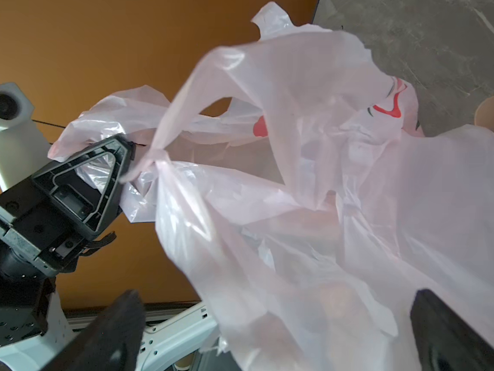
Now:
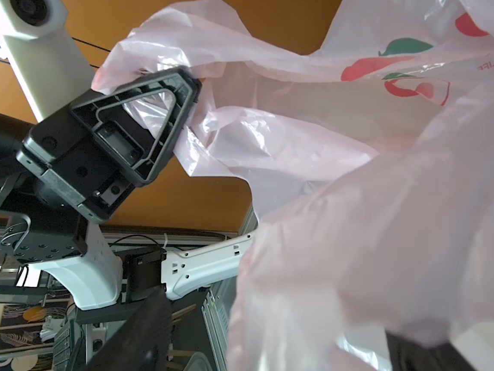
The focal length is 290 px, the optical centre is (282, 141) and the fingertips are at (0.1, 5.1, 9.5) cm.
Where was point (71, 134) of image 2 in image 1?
[31, 197]
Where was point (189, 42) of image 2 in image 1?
[124, 117]
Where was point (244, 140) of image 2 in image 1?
[175, 186]
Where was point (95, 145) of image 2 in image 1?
[51, 207]
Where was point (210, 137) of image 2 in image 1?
[146, 187]
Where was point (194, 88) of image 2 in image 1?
[129, 148]
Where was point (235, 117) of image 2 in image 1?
[166, 169]
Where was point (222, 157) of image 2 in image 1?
[157, 203]
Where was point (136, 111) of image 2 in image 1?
[86, 175]
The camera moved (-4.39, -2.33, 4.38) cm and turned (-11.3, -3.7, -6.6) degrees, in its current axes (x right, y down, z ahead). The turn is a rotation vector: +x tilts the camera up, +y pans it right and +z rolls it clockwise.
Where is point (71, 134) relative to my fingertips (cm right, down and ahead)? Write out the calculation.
Match in image 1: (31, 197)
Lens distortion: small, but non-square pixels can throw off triangulation
Depth ≈ 18.3 cm
Right of the camera = (x − centre x) × depth ÷ focal length = (71 − 282) × 18.3 ÷ 290 = -13.3 cm
Down from the camera = (y − centre y) × depth ÷ focal length = (134 − 141) × 18.3 ÷ 290 = -0.4 cm
From the fingertips = (right, down, depth) − fingertips = (-13.3, -0.4, 18.3) − (0.1, 5.1, 9.5) = (-13.4, -5.5, 8.8) cm
Is that point where the fingertips would close? no
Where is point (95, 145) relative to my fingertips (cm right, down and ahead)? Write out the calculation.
Match in image 1: (51, 207)
Lens distortion: small, but non-square pixels can throw off triangulation
Depth ≈ 19.3 cm
Right of the camera = (x − centre x) × depth ÷ focal length = (95 − 282) × 19.3 ÷ 290 = -12.4 cm
Down from the camera = (y − centre y) × depth ÷ focal length = (145 − 141) × 19.3 ÷ 290 = 0.3 cm
From the fingertips = (right, down, depth) − fingertips = (-12.4, 0.3, 19.3) − (0.1, 5.1, 9.5) = (-12.5, -4.8, 9.8) cm
Is that point where the fingertips would close? no
